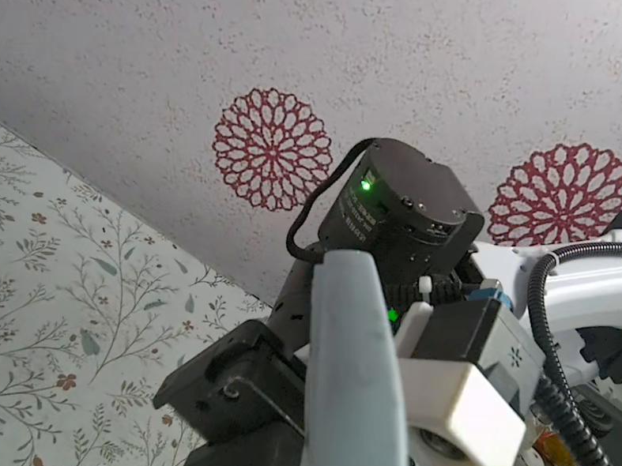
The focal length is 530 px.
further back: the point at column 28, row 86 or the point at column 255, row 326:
the point at column 28, row 86
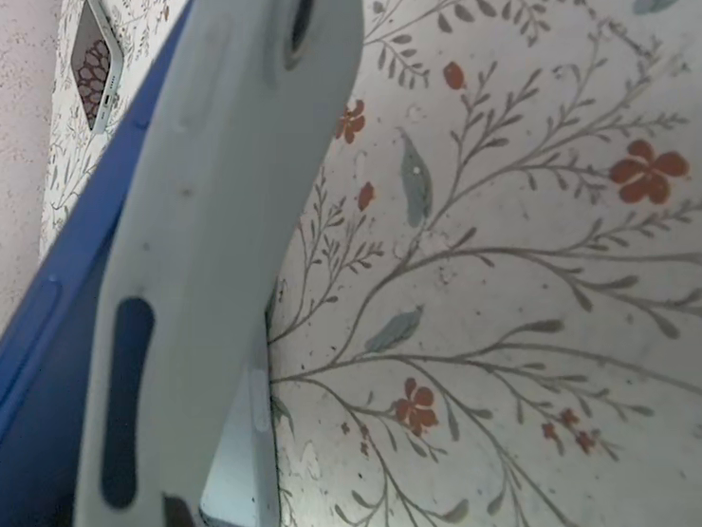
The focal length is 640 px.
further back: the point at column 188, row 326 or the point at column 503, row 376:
the point at column 503, row 376
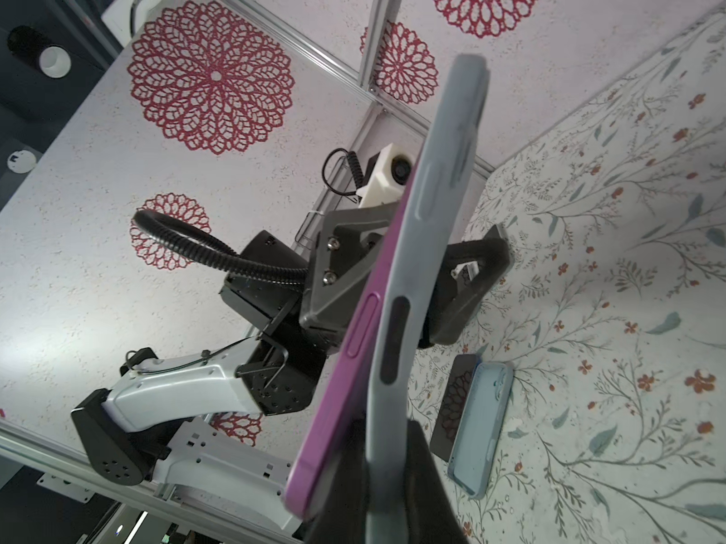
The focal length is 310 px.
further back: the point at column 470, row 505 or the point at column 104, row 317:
the point at column 104, row 317
